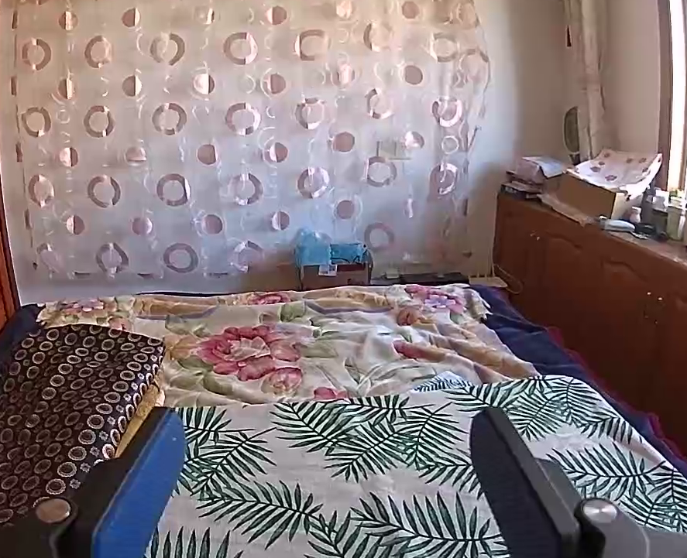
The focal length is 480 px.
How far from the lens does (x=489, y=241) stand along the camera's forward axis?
2377 millimetres

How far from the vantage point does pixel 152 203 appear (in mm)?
2001

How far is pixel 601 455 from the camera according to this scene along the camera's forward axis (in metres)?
0.423

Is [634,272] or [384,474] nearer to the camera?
[384,474]

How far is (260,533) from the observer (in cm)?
34.8

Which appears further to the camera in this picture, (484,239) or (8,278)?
(484,239)

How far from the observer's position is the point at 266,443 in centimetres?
45.8

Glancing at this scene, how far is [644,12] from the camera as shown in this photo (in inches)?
61.88

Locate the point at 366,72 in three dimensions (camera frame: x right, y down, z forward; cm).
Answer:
(10.9, -92.2, 199.8)

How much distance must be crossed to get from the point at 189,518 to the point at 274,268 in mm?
1875

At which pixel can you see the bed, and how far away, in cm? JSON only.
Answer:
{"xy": [523, 330], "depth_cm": 133.1}

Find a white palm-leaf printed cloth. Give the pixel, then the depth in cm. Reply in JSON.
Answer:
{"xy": [338, 550], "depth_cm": 33.5}

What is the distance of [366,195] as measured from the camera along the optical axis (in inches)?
85.94

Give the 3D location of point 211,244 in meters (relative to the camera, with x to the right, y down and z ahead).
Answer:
(-0.595, -0.160, 2.112)

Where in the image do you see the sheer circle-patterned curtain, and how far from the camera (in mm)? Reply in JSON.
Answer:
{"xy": [245, 118], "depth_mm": 1968}

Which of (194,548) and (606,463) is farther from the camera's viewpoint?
(606,463)

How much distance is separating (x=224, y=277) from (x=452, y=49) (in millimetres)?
1517

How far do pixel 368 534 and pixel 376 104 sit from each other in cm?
197.4

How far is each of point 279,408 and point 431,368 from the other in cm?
67.3

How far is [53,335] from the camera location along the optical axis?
453mm
